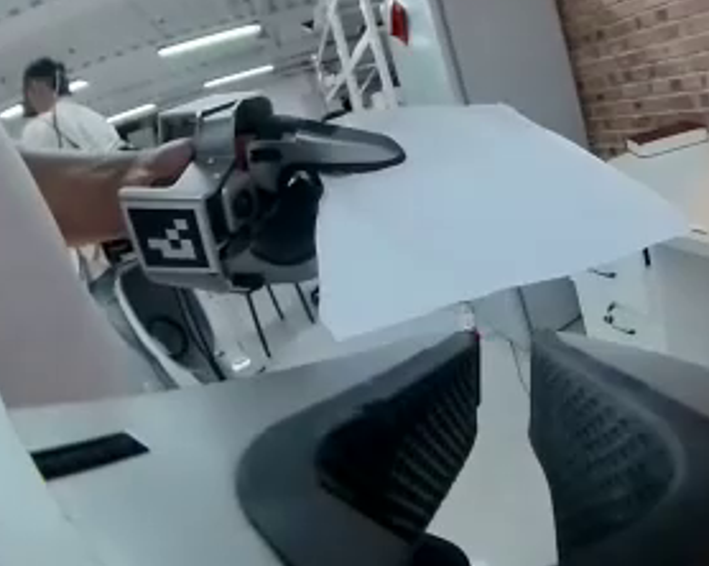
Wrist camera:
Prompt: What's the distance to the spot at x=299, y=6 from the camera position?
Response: About 492.3 centimeters from the camera.

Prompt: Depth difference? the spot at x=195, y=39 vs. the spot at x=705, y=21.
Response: My estimate is 442.8 centimeters.

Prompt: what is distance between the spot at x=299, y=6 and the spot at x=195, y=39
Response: Around 162.4 centimeters, point to point.

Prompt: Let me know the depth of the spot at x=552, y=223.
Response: Looks like 22.4 centimeters.

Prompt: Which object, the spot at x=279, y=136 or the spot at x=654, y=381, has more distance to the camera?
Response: The spot at x=279, y=136 is the more distant one.

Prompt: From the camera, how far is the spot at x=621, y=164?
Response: Roughly 97.1 centimeters from the viewpoint.

